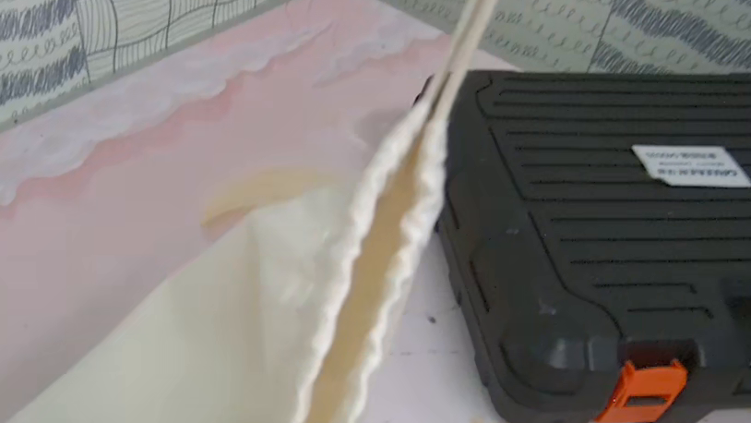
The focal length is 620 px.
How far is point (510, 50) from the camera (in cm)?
75.5
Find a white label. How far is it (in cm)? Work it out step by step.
Position in the image: (686, 165)
Edge pixels: (643, 166), (741, 167)
Apparent size = √((741 - 643)² + (167 - 166)²) = 98 px
True size ≈ 7.3 cm
Distance from the camera = focal length · true size / apparent size = 620 · 7.3 / 98 = 46.2 cm
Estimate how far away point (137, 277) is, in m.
0.447
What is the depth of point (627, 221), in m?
0.399
